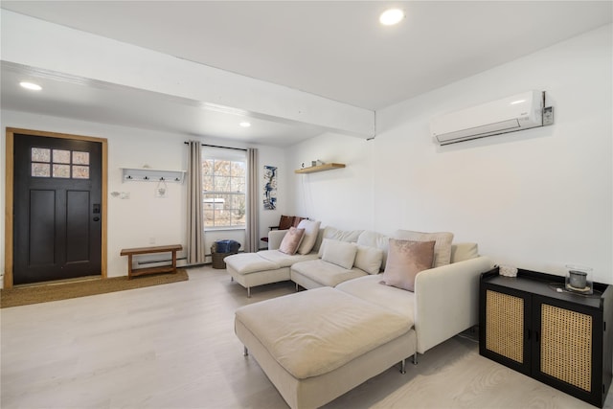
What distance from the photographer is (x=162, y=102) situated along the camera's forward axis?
3.06 meters

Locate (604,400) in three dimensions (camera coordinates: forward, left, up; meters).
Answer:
(1.57, -1.84, -1.21)

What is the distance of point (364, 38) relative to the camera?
195 cm

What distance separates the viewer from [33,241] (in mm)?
3660

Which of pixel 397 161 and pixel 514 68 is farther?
pixel 397 161

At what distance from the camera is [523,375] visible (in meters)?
1.80

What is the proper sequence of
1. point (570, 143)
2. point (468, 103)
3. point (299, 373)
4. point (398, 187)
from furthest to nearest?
point (398, 187) > point (468, 103) > point (570, 143) > point (299, 373)

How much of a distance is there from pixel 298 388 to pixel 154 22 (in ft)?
8.09

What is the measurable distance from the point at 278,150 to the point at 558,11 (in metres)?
4.64

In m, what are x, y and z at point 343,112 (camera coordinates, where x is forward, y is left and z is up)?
(3.25, -0.47, 1.17)

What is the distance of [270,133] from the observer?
4.52 m

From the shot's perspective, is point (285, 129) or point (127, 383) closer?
point (127, 383)

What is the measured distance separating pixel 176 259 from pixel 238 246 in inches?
42.7

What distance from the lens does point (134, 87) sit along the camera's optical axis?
2.04m

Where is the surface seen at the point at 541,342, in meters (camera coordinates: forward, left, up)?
(1.75, -1.61, -0.94)

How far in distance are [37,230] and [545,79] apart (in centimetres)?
621

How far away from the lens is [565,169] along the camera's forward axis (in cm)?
198

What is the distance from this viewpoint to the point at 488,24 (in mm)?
1788

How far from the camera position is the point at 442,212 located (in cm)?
278

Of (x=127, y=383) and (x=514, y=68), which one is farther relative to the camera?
(x=514, y=68)

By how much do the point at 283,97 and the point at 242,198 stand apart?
3.13m

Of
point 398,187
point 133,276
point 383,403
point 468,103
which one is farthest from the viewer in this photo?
point 133,276

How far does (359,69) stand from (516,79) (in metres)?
1.37
